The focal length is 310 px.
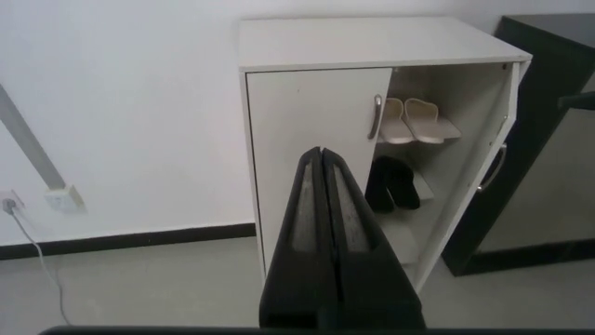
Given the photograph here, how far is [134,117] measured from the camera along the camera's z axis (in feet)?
2.568

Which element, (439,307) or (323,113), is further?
(439,307)

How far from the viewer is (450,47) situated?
0.540 meters

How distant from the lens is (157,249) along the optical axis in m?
1.084

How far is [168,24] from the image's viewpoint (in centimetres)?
66.1

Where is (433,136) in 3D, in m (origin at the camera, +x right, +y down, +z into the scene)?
(0.304, -0.079, 0.669)

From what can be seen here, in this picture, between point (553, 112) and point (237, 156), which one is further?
point (237, 156)

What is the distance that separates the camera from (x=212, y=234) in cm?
109.3

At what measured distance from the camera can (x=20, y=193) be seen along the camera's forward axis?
88.9 centimetres

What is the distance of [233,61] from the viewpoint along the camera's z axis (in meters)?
0.724

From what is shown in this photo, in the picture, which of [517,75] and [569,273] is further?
[569,273]

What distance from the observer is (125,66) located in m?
0.701

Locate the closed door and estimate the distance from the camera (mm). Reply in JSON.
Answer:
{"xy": [307, 111], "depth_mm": 517}

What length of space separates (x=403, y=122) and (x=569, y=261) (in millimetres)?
987

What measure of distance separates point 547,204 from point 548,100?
34.5cm

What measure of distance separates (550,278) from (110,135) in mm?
1519

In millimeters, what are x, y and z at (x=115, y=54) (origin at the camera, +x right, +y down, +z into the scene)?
(-406, -265, 683)

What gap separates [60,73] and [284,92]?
1.855 feet
